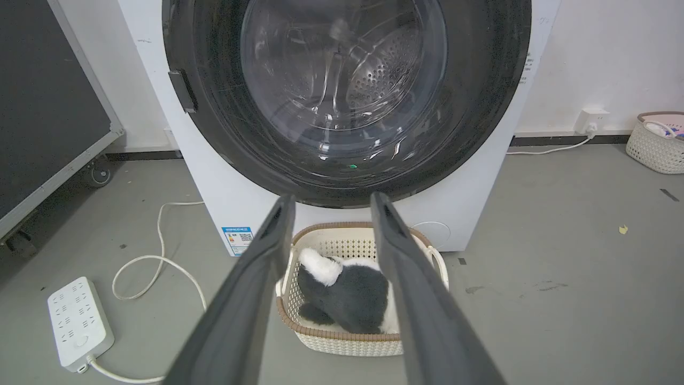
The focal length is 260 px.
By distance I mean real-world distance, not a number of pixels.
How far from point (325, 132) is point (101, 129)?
3.346 feet

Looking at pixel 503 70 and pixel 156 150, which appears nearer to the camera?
pixel 503 70

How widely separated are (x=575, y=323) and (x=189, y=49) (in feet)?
2.908

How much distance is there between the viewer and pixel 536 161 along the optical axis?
0.982m

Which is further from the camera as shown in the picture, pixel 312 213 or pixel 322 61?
pixel 312 213

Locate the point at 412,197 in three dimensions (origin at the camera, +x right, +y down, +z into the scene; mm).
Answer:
(151, 24, 543)

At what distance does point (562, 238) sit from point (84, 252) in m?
1.408

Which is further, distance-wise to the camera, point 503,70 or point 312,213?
point 312,213

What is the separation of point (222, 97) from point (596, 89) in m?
1.267

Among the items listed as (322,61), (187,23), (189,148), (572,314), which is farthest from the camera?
(572,314)

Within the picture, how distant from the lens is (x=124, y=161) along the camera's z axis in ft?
3.832

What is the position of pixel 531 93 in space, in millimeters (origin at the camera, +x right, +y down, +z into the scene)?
(703, -342, 927)

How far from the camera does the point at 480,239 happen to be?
2.370ft

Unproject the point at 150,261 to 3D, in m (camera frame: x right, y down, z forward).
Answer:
(-0.533, 0.212, 0.722)

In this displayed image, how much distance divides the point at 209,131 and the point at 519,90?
50.2cm

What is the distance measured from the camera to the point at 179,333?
1.831 ft

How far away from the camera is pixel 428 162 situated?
438mm

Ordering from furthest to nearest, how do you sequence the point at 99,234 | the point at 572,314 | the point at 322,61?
1. the point at 99,234
2. the point at 572,314
3. the point at 322,61

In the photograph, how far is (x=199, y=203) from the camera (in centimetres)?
89.3

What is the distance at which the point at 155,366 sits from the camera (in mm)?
510

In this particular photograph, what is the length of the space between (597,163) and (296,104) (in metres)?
1.174

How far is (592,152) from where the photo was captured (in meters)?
1.010

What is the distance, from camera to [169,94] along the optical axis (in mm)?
413
